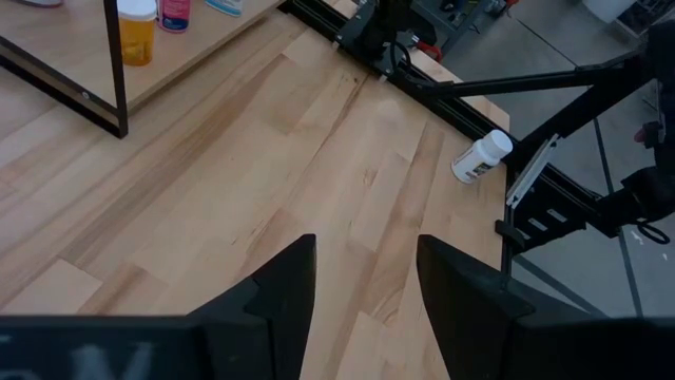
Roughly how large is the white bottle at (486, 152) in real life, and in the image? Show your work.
Actual span ~ 10.2 cm
Edge pixels: (459, 178), (506, 134)
Span in the image = sqrt((506 - 459)**2 + (178 - 134)**2) = 64 px
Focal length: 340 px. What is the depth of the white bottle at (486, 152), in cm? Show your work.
Distance = focal length * actual span / span in the image = 340 * 10.2 / 64 = 54.2 cm
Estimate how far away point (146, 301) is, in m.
0.30
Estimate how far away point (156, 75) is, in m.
0.38
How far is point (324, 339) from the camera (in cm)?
35.7
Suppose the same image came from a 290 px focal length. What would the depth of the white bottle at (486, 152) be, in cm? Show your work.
Distance = focal length * actual span / span in the image = 290 * 10.2 / 64 = 46.2 cm
